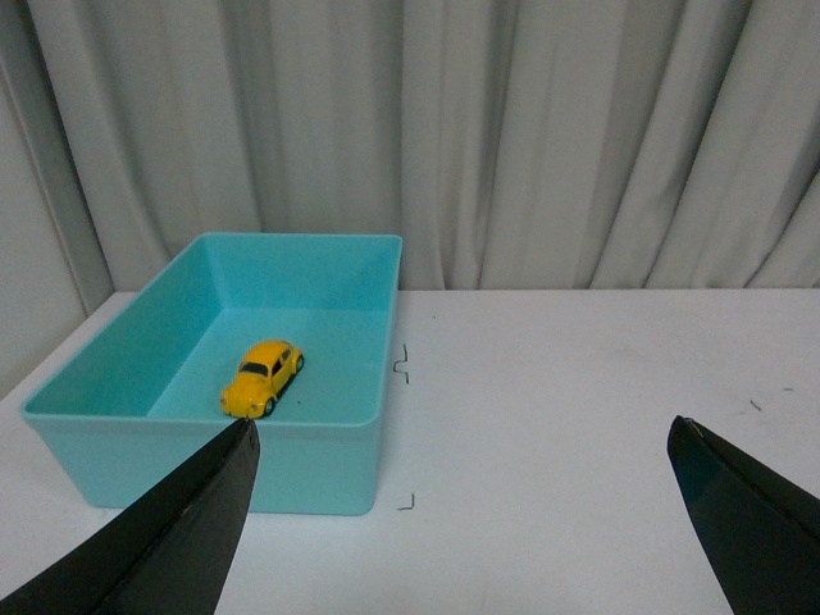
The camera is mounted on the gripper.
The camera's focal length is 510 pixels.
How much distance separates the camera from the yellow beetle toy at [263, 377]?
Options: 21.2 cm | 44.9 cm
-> 44.9 cm
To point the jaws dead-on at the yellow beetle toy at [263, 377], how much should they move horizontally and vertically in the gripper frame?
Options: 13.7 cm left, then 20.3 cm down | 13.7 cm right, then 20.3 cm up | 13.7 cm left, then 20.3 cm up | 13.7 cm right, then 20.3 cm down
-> 13.7 cm left, then 20.3 cm down
